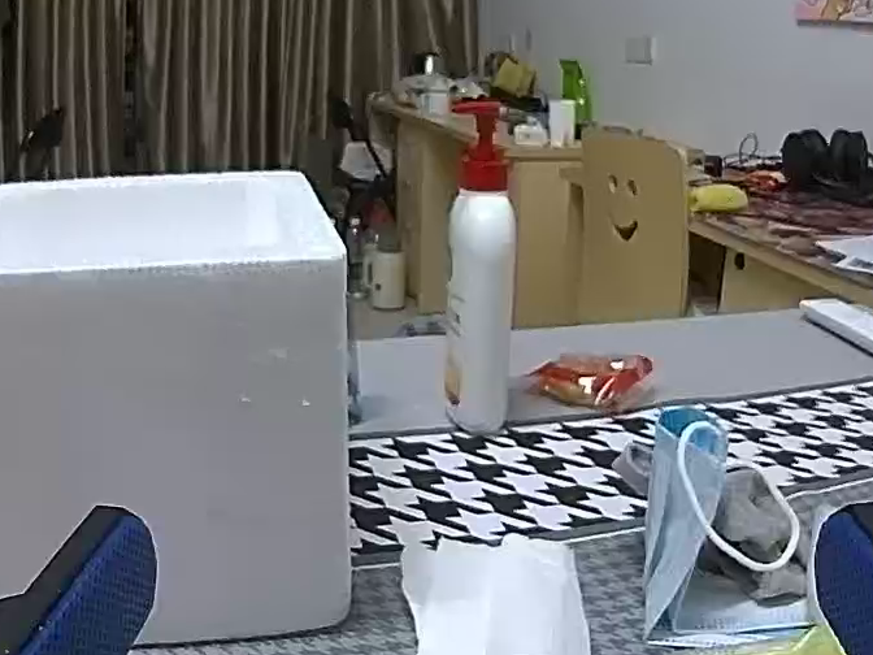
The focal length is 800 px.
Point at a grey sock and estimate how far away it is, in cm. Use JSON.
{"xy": [751, 530], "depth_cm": 31.4}
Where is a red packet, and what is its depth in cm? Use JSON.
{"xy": [591, 381], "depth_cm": 52.8}
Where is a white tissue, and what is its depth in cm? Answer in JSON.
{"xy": [498, 628], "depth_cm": 29.5}
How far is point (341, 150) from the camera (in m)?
3.400
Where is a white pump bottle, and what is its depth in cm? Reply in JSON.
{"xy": [478, 283], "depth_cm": 46.2}
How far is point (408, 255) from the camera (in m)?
3.027
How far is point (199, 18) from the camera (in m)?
3.477
